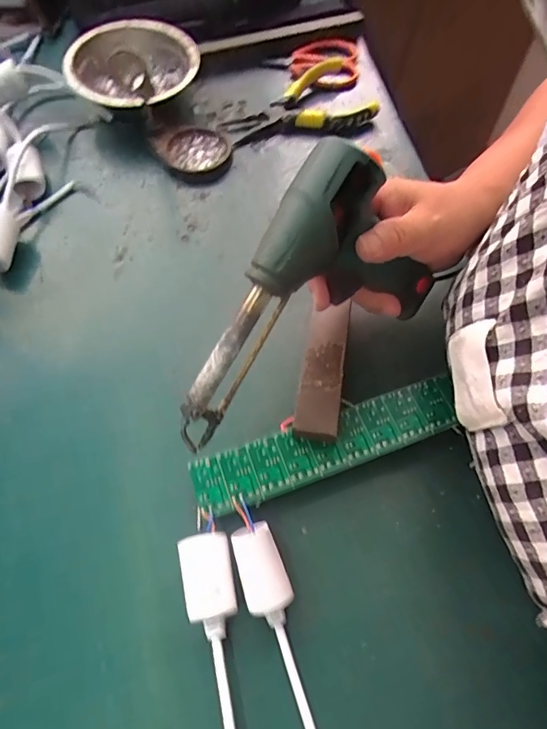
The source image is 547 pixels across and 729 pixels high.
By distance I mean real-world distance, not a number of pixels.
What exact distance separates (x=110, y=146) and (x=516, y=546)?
0.48 meters

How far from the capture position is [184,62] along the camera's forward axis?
1.508ft

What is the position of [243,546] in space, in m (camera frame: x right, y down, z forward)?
(-0.017, 0.105, 0.266)

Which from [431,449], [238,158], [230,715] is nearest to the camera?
[230,715]

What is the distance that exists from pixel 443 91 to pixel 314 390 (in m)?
0.79

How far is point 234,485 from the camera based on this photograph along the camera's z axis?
0.990 ft

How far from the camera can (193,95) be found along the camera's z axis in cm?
47.3

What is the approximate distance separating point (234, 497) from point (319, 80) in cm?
43.2

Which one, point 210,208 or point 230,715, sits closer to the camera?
point 230,715

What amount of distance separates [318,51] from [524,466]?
474 mm

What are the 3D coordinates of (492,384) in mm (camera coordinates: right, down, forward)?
(112, 10, 235)

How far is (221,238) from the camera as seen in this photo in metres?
0.42

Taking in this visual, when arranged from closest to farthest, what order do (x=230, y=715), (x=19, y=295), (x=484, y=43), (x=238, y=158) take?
1. (x=230, y=715)
2. (x=19, y=295)
3. (x=238, y=158)
4. (x=484, y=43)

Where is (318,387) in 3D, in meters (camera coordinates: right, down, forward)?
(0.031, 0.016, 0.320)

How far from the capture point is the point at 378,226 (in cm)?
27.1

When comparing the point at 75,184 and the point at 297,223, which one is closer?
the point at 297,223

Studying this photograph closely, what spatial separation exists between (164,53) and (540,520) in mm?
528

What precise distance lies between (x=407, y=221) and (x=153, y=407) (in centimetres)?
24.8

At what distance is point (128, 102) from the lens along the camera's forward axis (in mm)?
421

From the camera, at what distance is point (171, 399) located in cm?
38.7

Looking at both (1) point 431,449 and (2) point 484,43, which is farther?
(2) point 484,43

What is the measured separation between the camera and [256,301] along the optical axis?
0.838 ft

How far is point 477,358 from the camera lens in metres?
0.25
